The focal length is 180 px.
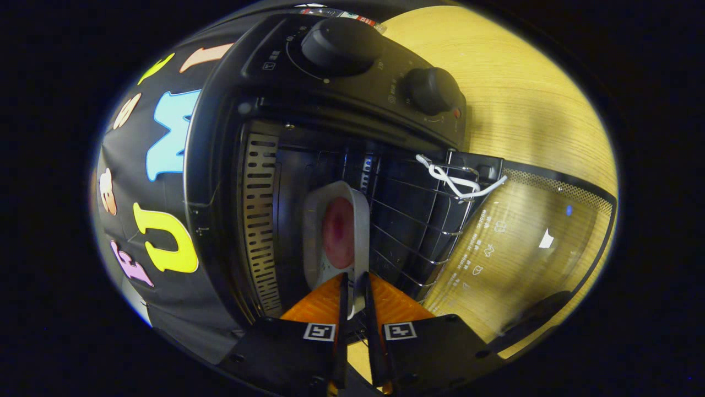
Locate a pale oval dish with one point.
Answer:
(322, 221)

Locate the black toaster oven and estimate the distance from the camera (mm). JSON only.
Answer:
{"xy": [352, 105], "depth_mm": 72}

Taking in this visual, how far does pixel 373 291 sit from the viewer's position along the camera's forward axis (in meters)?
0.11

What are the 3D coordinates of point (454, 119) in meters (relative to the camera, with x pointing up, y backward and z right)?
(0.071, -0.106, 0.074)

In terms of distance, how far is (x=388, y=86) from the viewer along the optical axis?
74 mm

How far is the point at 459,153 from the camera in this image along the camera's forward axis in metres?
0.11

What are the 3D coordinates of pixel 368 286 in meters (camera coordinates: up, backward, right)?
(-0.070, -0.114, 0.008)

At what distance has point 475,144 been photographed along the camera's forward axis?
127mm

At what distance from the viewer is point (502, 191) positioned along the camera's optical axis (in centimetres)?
10.5

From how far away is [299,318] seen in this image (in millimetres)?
70

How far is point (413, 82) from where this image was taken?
0.07 meters

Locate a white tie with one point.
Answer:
(460, 182)

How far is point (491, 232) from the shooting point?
11.3 centimetres

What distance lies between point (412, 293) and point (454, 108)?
0.17m

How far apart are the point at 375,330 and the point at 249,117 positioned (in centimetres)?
12.8

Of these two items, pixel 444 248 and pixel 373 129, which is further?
pixel 444 248

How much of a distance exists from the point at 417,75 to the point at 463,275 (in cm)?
18.2

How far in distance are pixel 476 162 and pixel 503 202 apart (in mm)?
47

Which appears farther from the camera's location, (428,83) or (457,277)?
(457,277)

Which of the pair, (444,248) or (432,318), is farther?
(444,248)

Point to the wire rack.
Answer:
[418, 221]
